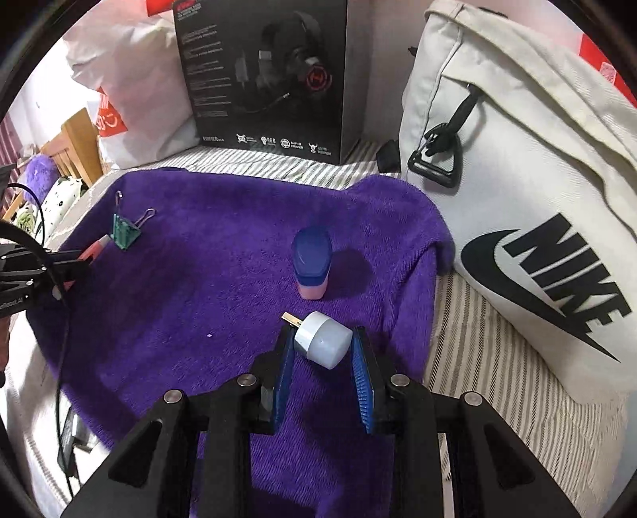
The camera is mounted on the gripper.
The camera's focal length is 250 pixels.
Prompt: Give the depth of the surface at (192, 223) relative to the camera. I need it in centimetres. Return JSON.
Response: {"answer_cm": 19.3}

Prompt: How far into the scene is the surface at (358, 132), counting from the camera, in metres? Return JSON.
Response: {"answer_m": 0.270}

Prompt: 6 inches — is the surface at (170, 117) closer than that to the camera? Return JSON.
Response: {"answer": false}

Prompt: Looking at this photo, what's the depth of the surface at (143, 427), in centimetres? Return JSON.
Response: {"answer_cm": 4.5}

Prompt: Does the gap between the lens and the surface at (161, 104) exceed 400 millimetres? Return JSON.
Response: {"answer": false}

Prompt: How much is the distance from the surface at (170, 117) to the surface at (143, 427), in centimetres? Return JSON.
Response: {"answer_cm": 35.3}

